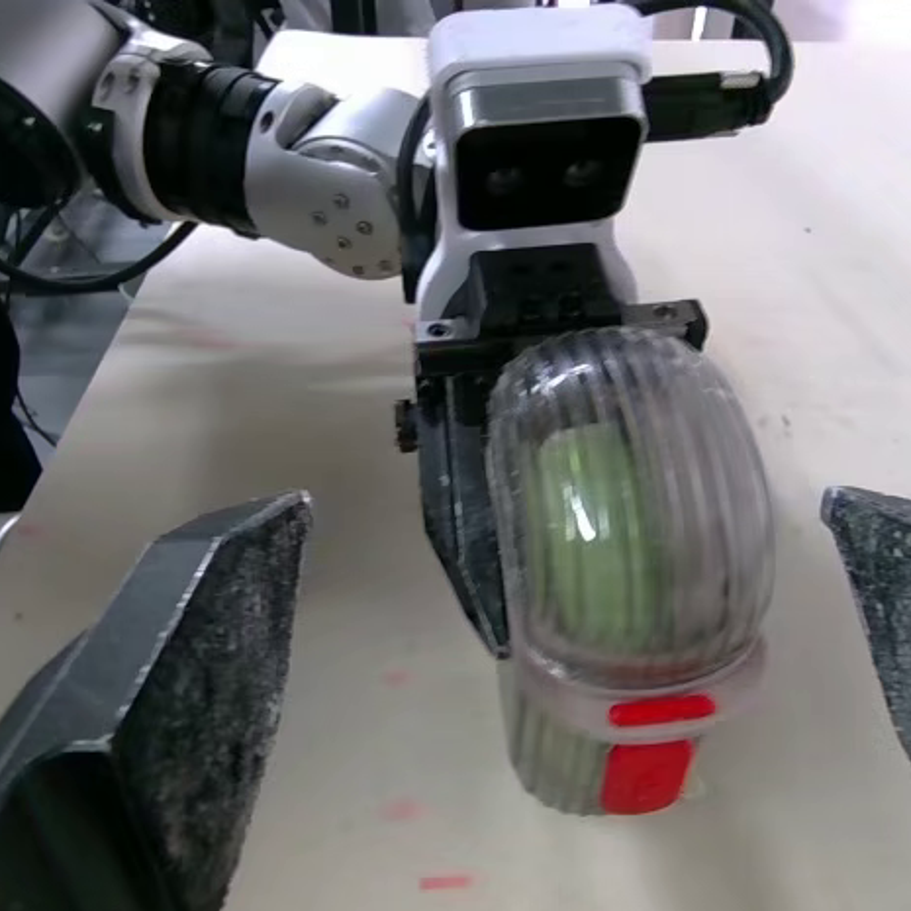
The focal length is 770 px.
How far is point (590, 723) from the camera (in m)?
0.131
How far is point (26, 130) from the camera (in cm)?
24.1
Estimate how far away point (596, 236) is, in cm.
19.5
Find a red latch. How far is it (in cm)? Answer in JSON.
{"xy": [651, 770], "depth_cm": 14.6}
